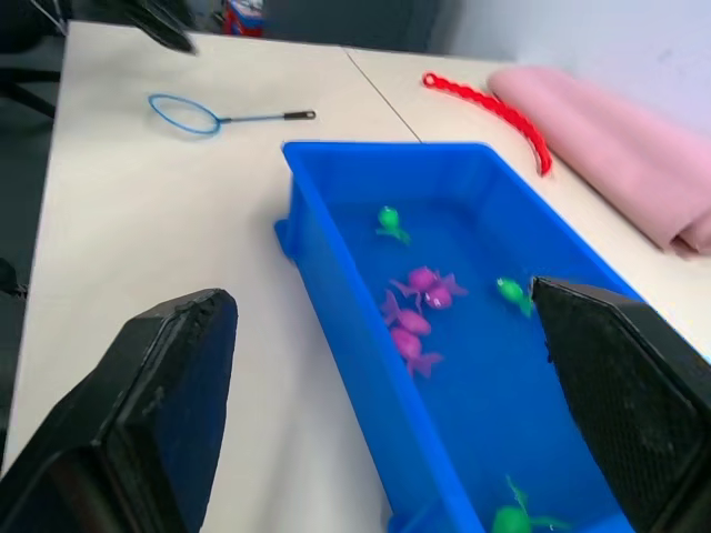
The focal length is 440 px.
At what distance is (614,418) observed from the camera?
0.227ft

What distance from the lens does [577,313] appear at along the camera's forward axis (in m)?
0.080

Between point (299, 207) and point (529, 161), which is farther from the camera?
point (529, 161)

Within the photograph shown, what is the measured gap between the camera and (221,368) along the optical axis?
3.34 inches

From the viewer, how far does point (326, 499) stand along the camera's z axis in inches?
9.52

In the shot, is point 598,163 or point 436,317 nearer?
point 436,317

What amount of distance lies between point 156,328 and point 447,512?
0.491ft

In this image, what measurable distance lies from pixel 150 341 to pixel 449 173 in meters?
0.348

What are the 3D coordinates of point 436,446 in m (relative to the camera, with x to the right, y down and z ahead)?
(0.033, 0.076, 0.183)

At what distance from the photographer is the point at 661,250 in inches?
20.63

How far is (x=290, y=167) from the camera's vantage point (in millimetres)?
293

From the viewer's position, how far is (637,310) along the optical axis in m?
0.071

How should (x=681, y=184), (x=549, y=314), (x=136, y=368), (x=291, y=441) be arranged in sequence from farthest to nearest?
(x=681, y=184), (x=291, y=441), (x=549, y=314), (x=136, y=368)

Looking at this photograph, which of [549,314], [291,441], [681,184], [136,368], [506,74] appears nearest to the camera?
[136,368]

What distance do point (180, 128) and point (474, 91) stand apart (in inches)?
18.88

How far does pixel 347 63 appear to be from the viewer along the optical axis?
714 millimetres

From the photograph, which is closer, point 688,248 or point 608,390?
point 608,390

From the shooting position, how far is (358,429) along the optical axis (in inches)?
10.76

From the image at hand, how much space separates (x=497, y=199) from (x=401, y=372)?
0.817 ft

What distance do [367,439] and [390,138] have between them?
39.6 centimetres

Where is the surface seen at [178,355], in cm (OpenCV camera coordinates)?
(-2.7, 1.4, 6.6)

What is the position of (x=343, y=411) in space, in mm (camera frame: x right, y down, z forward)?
(-9, 93, 279)

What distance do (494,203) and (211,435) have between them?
372mm
